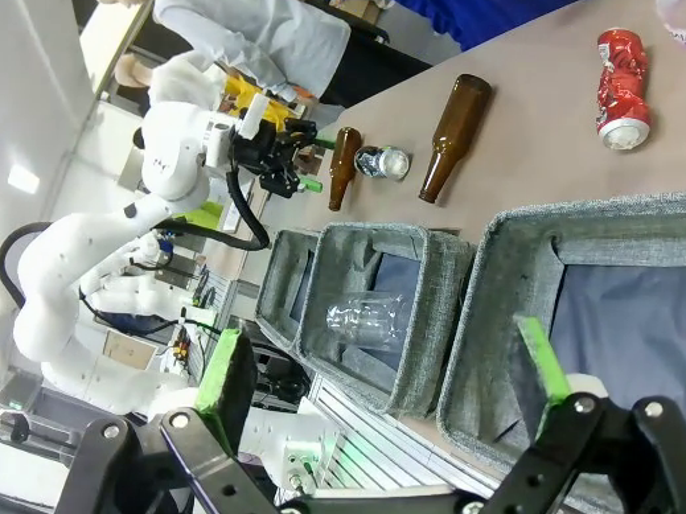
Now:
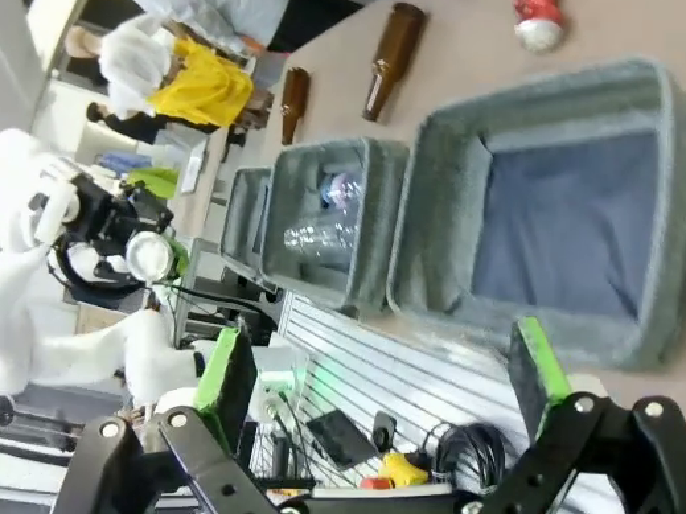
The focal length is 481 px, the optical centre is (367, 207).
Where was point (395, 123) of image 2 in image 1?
[454, 206]
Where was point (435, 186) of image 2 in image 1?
[498, 296]
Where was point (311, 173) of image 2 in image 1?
[359, 250]
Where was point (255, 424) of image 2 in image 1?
[276, 487]
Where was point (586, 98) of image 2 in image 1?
[679, 221]
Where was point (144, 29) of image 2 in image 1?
[196, 64]
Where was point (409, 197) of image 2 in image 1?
[469, 309]
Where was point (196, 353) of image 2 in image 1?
hidden
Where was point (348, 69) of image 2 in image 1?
[404, 137]
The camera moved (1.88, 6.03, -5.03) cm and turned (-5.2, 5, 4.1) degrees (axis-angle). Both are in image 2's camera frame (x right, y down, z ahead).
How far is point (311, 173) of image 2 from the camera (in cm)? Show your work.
Match in image 1: (359, 250)
Lens distortion: small
Corrected for the turn = (359, 250) rotated by (5.2, -5, -4.1) degrees = (319, 208)
Shift in y = 208 - 173 = 35 px
Pixels from centre = 208 - 207 = 1 px
Depth = (focal length × move down - pixels from centre × move ahead) / shift = (481 × 6.03 - 1 × (-5.03)) / 35 = (2900.43 - (-5.03)) / 35 = 2905.46 / 35 = 83.0 cm
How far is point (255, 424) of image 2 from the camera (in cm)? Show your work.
Match in image 1: (276, 487)
Lens distortion: too large to triangulate
Estimated depth ≈ 107.0 cm
